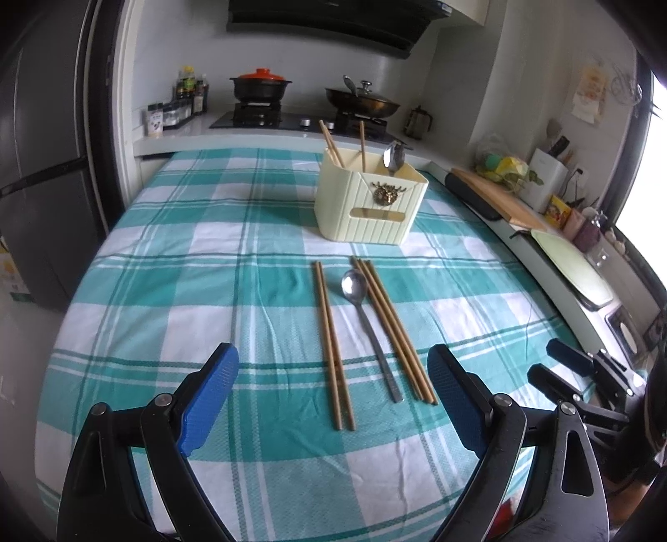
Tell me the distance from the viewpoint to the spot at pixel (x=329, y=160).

36.9 cm

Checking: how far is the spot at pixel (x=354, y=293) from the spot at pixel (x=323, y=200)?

17.6 cm

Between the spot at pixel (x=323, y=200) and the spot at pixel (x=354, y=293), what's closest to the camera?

the spot at pixel (x=354, y=293)

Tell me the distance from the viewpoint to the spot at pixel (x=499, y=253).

52.7 cm

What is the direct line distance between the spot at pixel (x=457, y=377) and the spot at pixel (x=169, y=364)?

25.3 cm

